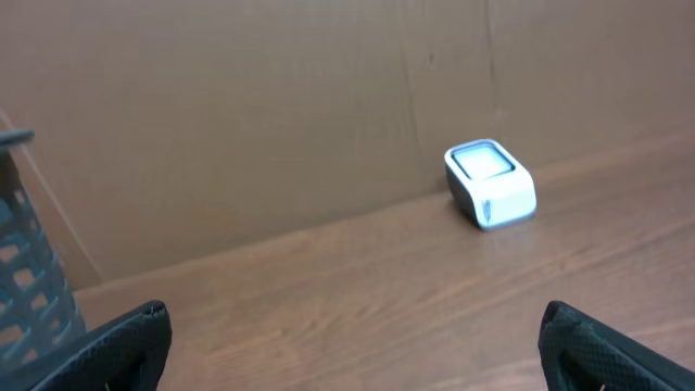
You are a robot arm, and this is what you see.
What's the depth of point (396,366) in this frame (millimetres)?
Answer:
326 mm.
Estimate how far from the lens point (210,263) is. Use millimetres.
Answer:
613 mm.
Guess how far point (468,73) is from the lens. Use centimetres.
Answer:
58.5 cm.
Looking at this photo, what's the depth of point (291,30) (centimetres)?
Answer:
54.5 cm.
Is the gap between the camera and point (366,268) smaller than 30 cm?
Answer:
No.
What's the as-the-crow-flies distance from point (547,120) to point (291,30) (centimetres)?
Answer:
46.5 cm.
